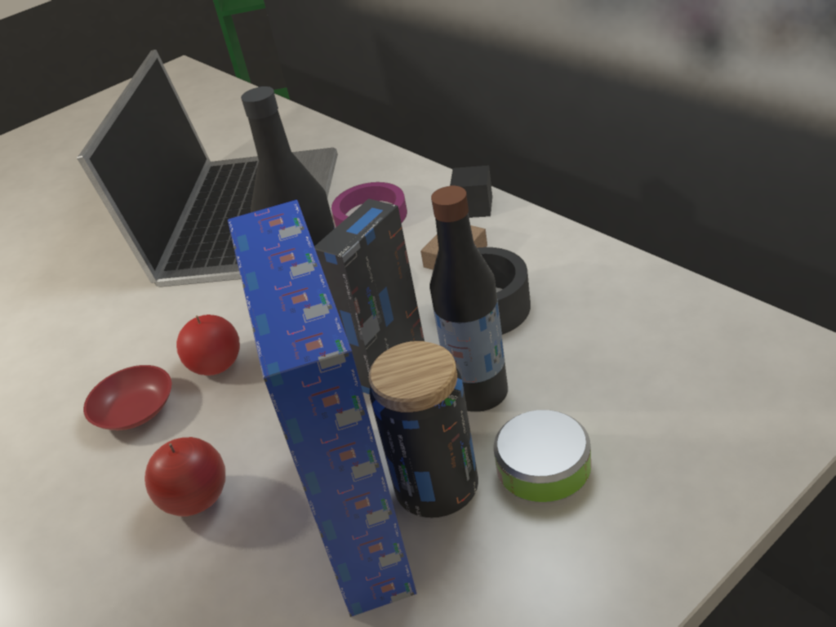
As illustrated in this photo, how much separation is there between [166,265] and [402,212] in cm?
31.1

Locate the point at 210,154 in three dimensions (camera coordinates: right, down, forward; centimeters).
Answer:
(-32.7, -25.0, 138.2)

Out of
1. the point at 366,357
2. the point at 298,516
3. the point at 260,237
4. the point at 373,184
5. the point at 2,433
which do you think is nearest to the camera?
the point at 260,237

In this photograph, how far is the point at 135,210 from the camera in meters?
1.089

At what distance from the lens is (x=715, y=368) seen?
85.7 cm

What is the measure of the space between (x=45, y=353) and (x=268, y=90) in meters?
0.470

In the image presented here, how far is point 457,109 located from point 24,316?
2.542ft

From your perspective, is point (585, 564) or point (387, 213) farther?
point (387, 213)

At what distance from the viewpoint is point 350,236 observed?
2.653ft

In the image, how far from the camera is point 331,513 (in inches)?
24.74

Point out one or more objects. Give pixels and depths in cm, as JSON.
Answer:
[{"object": "jar", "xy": [424, 428], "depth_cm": 69.3}, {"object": "bottle", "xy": [467, 304], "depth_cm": 77.6}]

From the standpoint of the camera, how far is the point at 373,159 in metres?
1.288

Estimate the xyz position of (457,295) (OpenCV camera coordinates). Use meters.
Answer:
(0.035, -0.015, 0.773)

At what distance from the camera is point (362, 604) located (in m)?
0.701

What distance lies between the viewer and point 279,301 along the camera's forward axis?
59.8 cm

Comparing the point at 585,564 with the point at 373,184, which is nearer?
the point at 585,564

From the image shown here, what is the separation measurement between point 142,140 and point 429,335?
479mm

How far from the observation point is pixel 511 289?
3.034 feet
